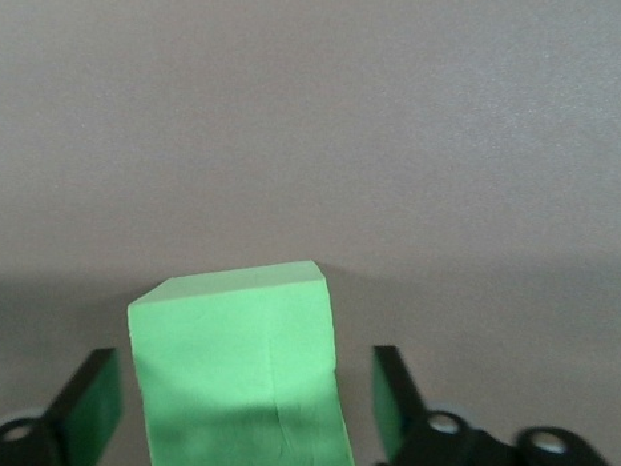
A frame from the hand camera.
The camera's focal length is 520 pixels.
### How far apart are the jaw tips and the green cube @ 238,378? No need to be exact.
2 cm

